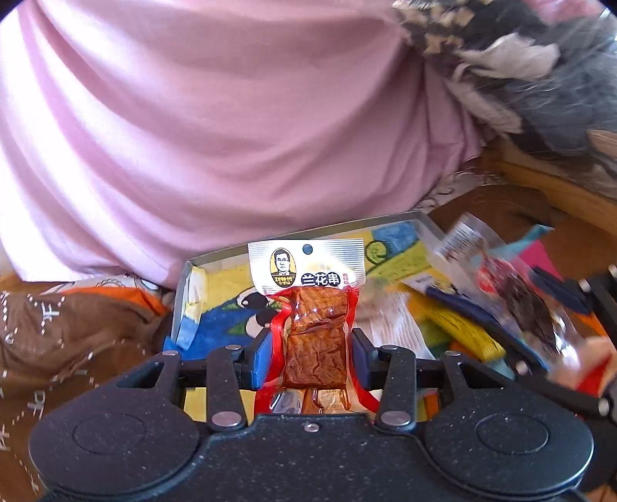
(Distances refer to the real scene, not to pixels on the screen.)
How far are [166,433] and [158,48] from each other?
0.44 meters

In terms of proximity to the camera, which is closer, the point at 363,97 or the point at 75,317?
the point at 75,317

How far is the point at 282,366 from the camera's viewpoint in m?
0.14

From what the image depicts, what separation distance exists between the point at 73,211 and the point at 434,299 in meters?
0.47

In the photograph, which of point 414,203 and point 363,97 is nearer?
point 363,97

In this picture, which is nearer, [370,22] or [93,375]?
[93,375]

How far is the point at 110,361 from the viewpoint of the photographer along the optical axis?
0.21 meters

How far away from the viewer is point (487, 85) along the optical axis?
285 millimetres

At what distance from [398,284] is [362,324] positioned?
118 mm

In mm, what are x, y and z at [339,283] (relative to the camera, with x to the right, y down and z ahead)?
(17, 10, 172)

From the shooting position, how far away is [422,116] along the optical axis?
456 mm

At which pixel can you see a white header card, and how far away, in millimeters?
(334,255), 181 millimeters

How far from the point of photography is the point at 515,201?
0.34 m

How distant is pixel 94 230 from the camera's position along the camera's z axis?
0.30 metres

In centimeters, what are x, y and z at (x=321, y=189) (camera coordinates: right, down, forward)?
(1.4, -11.1, 40.6)

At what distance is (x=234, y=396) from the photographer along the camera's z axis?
0.07 meters

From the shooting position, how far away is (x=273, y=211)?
0.39 m

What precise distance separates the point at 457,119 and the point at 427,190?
0.527 feet
